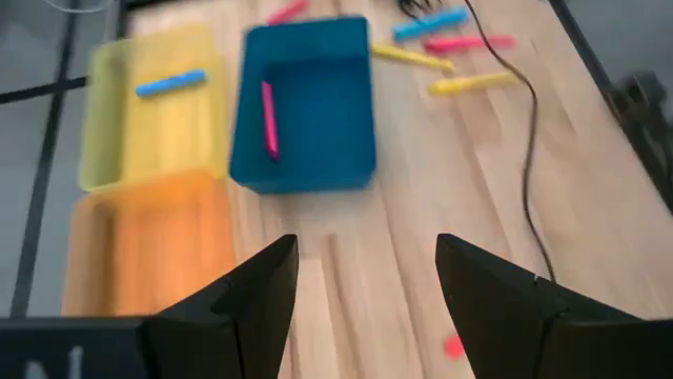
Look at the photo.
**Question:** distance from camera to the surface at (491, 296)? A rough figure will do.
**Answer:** 8 cm.

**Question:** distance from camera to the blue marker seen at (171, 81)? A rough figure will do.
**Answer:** 55 cm.

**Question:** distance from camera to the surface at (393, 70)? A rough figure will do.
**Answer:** 53 cm.

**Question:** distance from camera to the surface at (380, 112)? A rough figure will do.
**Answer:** 51 cm.

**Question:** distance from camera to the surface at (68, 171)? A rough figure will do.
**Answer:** 160 cm.

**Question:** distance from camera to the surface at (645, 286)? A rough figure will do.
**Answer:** 38 cm.

